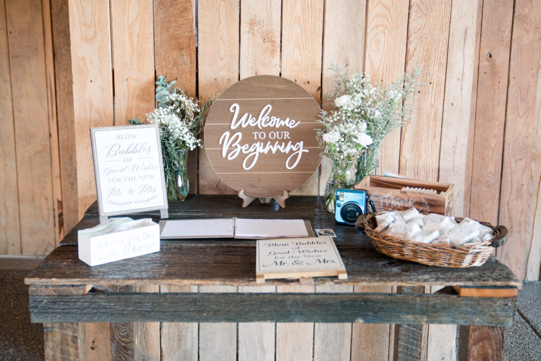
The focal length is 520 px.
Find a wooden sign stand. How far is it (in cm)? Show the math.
Pixel: (299, 275)
Endpoints: (255, 277), (346, 272)
Size in the image = sqrt((346 - 255)^2 + (277 - 272)^2) = 91 px
Actual size ≈ 22.4 cm
Distance from the camera = focal length * actual size / size in the image = 520 * 22.4 / 91 = 128.0 cm
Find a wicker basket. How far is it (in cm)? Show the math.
Pixel: (429, 248)
Endpoints: (356, 227), (501, 245)
Size in the image = sqrt((501 - 356)^2 + (245 - 227)^2) = 146 px
Actual size ≈ 37.3 cm
Distance from the camera = focal length * actual size / size in the image = 520 * 37.3 / 146 = 132.8 cm
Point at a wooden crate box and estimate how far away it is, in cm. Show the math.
Pixel: (407, 198)
Endpoints: (354, 187), (451, 200)
Size in the image = sqrt((451 - 354)^2 + (200 - 187)^2) = 98 px
Actual size ≈ 30.0 cm
Distance from the camera = focal length * actual size / size in the image = 520 * 30.0 / 98 = 159.2 cm
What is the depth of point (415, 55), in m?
1.867
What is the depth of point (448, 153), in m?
1.910
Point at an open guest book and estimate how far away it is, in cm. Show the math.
Pixel: (234, 228)
Endpoints: (159, 228), (311, 228)
Size in the image = 311 - 159 = 152 px
Actual size ≈ 45.5 cm
Distance from the camera = focal length * actual size / size in the image = 520 * 45.5 / 152 = 155.7 cm
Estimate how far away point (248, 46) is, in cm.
187.0
